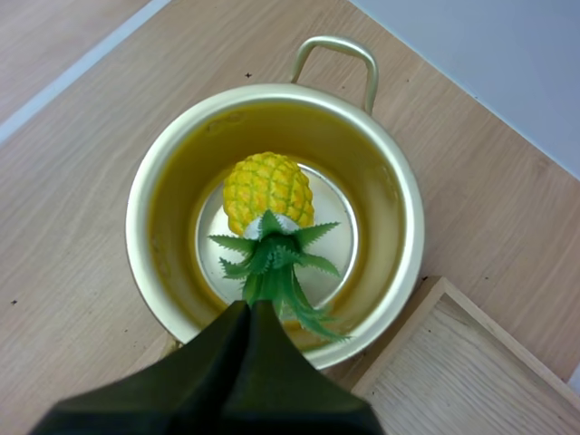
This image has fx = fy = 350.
If I'm looking through this camera, how far away is the surface at (488, 25) (cm)? Number only.
31.1
Does the camera see the surface at (108, 197) from a shorter distance than the knobbly yellow pineapple located at (268, 191)? Return a boolean.
False
Tell me whether the smooth brass-coloured pot located at (139, 237) is closer to the camera than the surface at (368, 226). Return a boolean.
True
The surface at (299, 193) is how far from the camera (cm)? Number only.
21.1
